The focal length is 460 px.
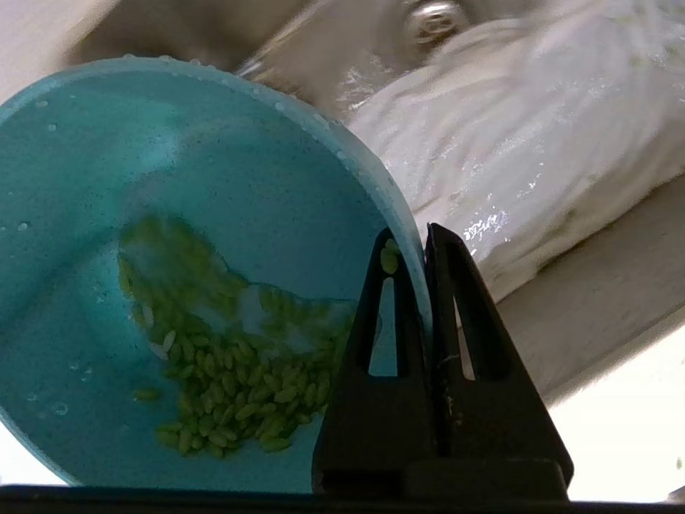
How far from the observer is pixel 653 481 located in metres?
0.317

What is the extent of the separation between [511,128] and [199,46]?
1.053 feet

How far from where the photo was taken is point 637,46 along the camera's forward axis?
1.473ft

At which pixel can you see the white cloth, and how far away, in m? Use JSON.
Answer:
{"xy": [544, 150], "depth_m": 0.481}

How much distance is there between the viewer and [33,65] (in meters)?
0.364

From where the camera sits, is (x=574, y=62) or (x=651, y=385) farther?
(x=574, y=62)

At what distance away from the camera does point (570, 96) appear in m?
0.465

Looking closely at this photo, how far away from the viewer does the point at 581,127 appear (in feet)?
1.540

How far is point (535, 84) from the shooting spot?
46.9 centimetres

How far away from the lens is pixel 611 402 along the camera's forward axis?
0.314m

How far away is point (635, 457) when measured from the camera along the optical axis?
0.316 metres

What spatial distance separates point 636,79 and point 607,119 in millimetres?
48

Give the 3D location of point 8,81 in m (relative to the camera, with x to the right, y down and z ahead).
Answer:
(-0.255, -0.134, 0.367)

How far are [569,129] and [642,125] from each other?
76 mm

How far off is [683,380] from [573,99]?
30.2 cm

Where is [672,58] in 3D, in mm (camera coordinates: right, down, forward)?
(342, -207, 447)

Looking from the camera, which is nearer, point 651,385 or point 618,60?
point 651,385
